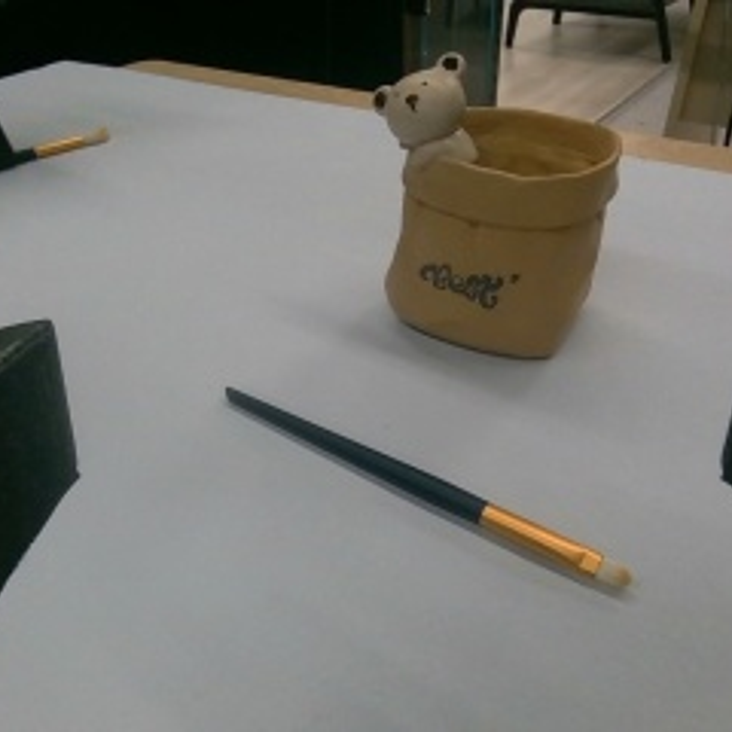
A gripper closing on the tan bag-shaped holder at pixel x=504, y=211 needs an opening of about 2.8 in.
